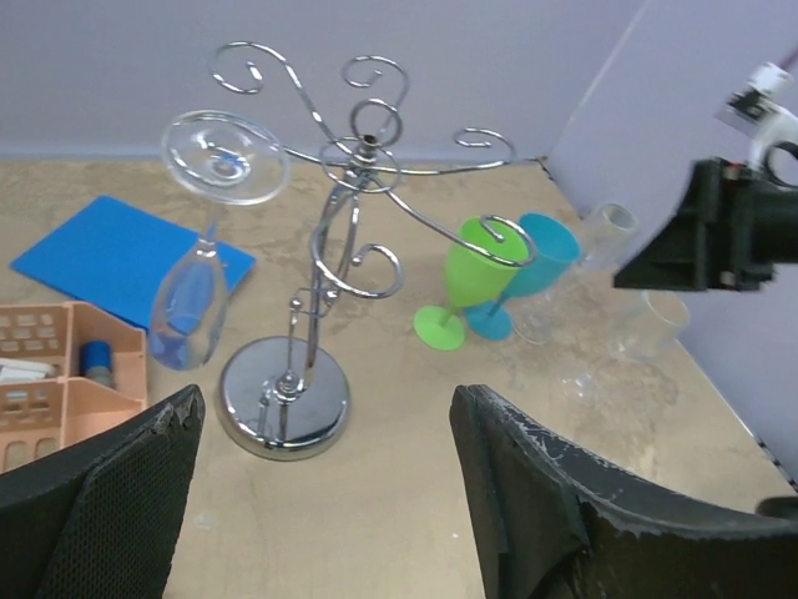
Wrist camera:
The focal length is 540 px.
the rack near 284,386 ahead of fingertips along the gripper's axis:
9.5 in
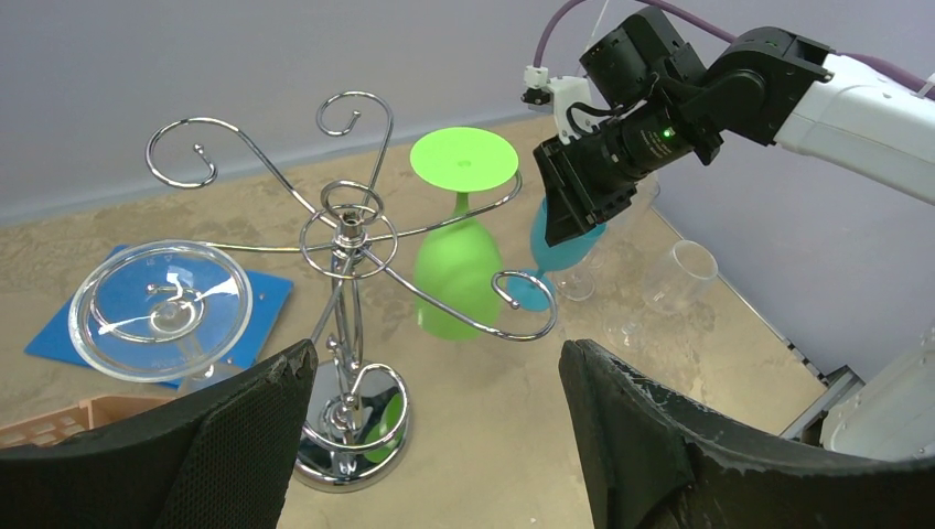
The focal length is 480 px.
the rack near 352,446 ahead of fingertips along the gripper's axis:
4.5 in
